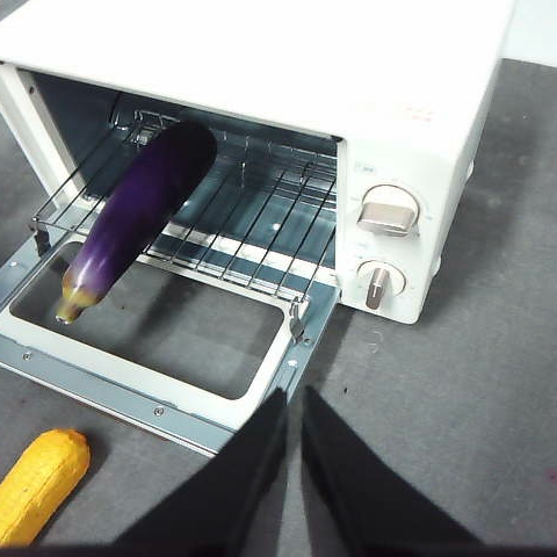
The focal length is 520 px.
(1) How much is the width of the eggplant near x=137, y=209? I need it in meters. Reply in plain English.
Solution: To grasp the eggplant near x=137, y=209, the gripper must open about 0.047 meters.
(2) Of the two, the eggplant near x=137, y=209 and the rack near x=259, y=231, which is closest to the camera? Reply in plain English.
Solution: Of the eggplant near x=137, y=209 and the rack near x=259, y=231, the camera is closer to the eggplant.
